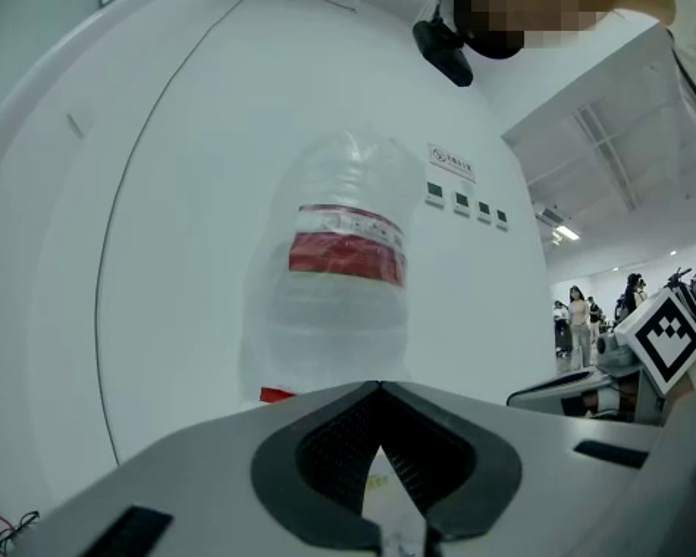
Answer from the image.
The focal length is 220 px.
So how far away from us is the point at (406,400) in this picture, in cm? 7.9
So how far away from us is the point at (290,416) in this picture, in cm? 6.9
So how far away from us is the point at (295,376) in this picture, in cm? 27.3
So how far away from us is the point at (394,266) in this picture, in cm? 31.6
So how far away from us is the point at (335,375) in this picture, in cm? 26.6
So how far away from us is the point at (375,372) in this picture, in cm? 29.1
